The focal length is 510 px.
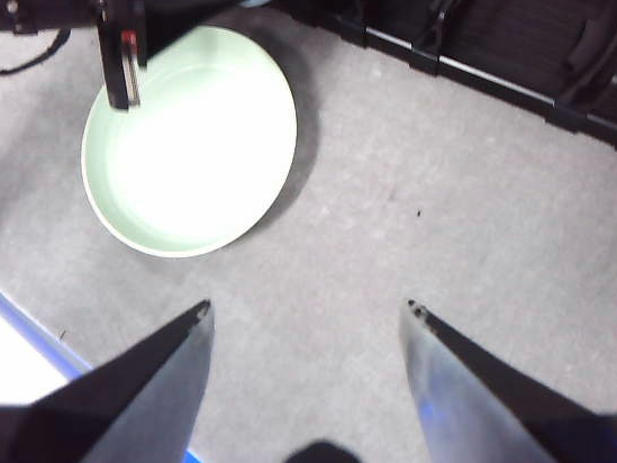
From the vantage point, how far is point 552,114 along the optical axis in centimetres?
35.9

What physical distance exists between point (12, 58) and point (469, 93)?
17.92 inches

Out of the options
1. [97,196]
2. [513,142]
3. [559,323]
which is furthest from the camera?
[97,196]

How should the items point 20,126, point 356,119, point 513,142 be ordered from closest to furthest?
point 513,142
point 356,119
point 20,126

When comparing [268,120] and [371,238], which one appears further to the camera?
[268,120]

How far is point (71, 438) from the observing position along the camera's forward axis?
0.066 m

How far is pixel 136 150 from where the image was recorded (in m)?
0.468

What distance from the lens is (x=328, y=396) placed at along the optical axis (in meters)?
0.390

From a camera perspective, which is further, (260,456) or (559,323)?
(260,456)

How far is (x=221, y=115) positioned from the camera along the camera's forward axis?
0.449 metres

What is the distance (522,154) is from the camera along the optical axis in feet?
1.226

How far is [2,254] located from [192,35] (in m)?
0.277

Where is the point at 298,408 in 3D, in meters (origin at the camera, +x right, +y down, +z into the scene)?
(-0.008, 0.136, 0.395)

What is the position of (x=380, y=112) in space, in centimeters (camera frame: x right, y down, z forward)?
(5.9, -9.7, 40.9)

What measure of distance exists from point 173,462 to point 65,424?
0.143 feet

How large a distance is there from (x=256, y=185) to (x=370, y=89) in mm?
125

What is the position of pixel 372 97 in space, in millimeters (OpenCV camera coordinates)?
(53, -111, 413)

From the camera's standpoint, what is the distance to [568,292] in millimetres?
353

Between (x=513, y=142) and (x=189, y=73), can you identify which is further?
(x=189, y=73)

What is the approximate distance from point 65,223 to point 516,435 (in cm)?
47.8

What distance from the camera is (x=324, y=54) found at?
430 millimetres

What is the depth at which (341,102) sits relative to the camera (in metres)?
0.420

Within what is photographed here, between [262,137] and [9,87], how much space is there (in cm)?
28.6
